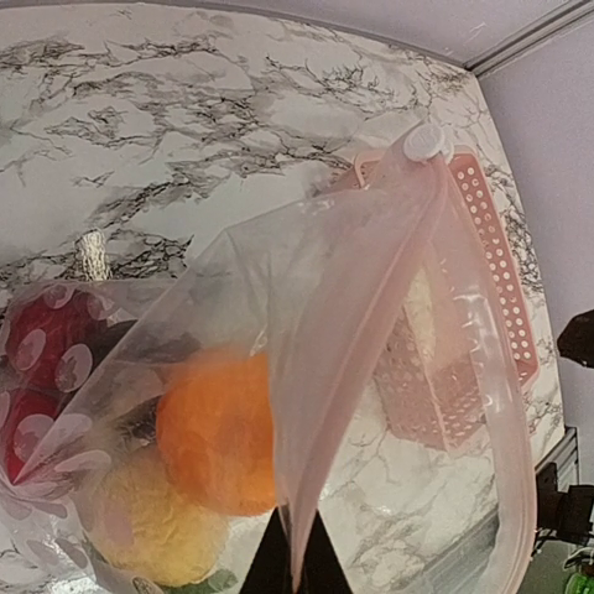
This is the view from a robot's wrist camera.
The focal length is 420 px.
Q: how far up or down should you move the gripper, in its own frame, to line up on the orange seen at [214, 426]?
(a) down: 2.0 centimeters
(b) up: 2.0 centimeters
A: (a)
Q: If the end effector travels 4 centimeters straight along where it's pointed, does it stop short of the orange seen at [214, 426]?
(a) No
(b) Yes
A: (b)
